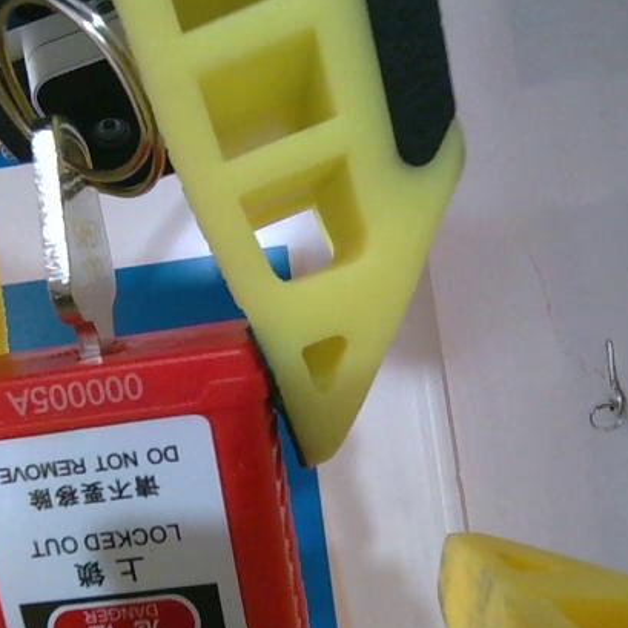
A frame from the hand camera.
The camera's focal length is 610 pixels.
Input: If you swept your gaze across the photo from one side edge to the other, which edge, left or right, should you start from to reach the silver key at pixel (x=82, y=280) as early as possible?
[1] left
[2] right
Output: [1] left
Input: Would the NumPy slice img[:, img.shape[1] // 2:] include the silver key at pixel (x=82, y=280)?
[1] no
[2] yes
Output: [1] no
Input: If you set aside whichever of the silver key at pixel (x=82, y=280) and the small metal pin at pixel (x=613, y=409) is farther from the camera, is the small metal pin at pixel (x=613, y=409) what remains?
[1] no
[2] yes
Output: [1] no
